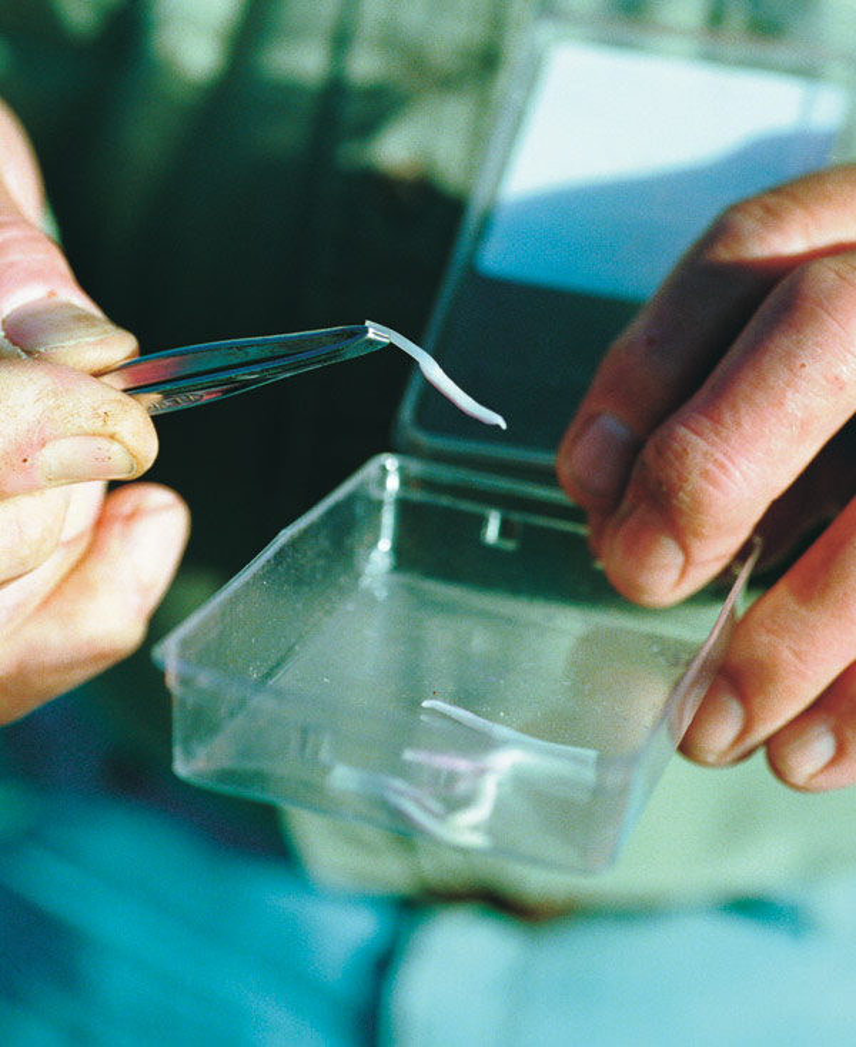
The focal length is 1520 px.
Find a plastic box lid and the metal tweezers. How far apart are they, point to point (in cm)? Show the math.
Plastic box lid: pixel (601, 213), depth ≈ 27.2 cm
Metal tweezers: pixel (236, 364), depth ≈ 19.3 cm
Difference in the image plane ≈ 6.6 cm
Depth difference = 27.2 - 19.3 = 7.9 cm
Distance = sqrt(difference in the image plane^2 + depth difference^2) = sqrt(6.6^2 + 7.9^2) = 10.3 cm
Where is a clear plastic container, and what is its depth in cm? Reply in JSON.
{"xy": [477, 527], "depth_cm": 23.3}
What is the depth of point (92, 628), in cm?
21.9
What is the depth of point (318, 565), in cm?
21.8
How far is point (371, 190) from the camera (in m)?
0.29
